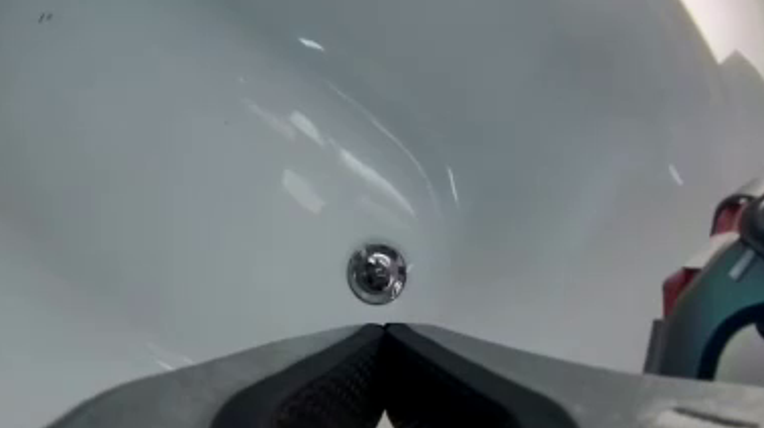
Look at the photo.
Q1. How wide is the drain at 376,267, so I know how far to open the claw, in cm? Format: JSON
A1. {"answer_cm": 6.6}

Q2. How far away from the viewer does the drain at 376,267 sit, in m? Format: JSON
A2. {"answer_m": 0.329}

